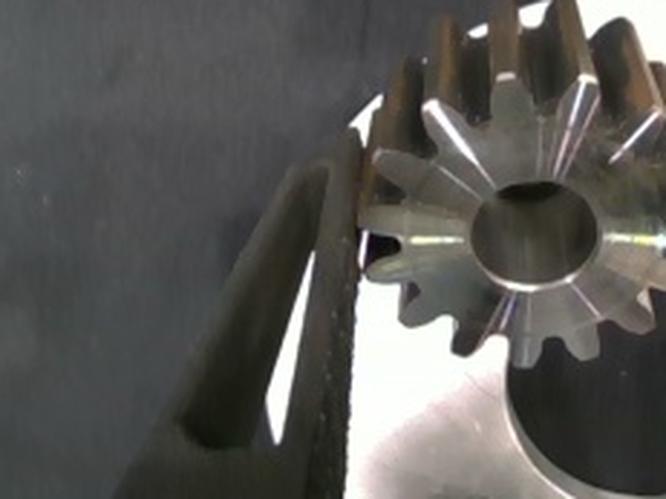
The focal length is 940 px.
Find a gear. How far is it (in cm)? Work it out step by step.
Pixel: (534, 197)
Opposite edges: (513, 0), (546, 339)
Span in pixels = √((546 − 513)² + (339 − 0)²) = 341 px
Physical span ≈ 4.4 cm
Depth = focal length × physical span / span in pixels = 940 × 4.4 / 341 = 12.1 cm
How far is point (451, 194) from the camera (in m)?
0.110
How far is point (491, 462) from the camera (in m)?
0.166
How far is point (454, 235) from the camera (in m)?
0.112
